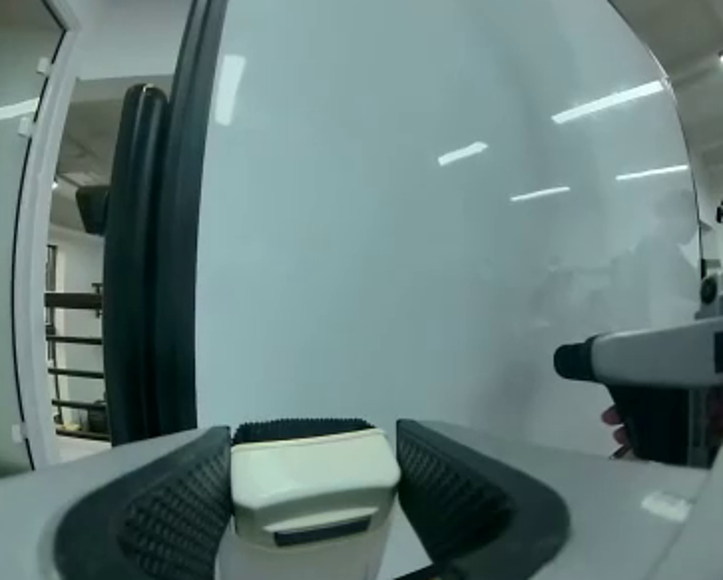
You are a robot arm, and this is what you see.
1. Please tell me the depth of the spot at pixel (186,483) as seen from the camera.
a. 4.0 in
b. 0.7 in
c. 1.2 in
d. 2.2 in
d.
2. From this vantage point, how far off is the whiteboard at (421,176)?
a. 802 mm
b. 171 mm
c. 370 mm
b.
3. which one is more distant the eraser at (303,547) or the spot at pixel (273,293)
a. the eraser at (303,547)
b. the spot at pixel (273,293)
b.
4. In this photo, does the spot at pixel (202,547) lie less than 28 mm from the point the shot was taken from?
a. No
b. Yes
a.
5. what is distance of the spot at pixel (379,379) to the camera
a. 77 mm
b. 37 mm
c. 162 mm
c.
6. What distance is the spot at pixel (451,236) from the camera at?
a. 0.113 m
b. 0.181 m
b.
